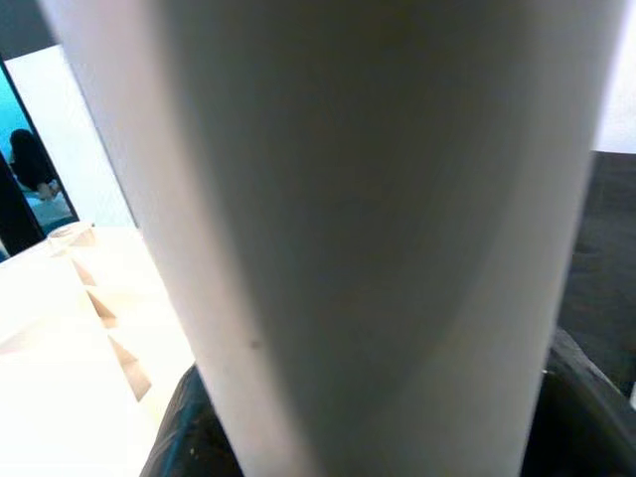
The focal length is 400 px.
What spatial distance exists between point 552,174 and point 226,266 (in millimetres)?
43

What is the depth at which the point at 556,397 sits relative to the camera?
0.063 m

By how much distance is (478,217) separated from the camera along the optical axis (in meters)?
0.048

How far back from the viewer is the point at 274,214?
0.045 metres

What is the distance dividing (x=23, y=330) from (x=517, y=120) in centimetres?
30.2

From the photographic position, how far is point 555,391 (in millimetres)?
63

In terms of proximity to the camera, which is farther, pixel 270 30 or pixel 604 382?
pixel 604 382

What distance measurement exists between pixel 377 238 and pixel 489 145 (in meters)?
0.016

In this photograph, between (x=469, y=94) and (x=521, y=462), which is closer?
(x=469, y=94)

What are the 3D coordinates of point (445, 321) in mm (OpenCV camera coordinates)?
(17, 11, 52)

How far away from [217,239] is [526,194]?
3.8 cm

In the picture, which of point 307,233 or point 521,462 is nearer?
point 307,233

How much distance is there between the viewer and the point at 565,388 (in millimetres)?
62

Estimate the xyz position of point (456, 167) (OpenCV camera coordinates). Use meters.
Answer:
(0.015, -0.007, 0.045)

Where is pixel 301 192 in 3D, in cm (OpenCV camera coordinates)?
(-0.2, -0.5, 4.4)

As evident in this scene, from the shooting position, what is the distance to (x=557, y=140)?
4.9 cm

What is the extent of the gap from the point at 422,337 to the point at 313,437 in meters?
0.024

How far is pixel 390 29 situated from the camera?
0.039 meters

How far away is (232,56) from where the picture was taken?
0.040 m

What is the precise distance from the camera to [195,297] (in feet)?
0.183
